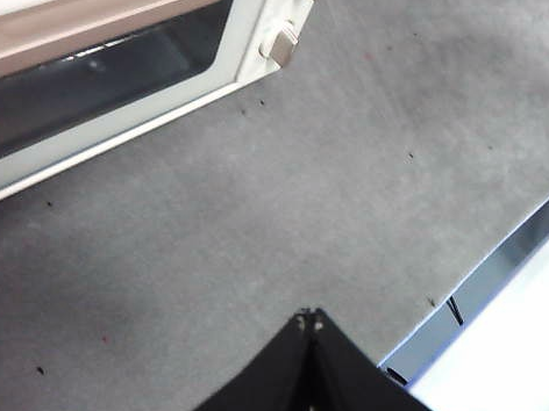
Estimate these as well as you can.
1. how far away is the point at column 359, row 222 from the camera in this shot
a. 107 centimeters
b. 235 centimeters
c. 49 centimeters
c.
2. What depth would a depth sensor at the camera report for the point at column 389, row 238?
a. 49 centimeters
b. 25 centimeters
a.
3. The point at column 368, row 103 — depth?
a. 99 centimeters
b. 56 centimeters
b.
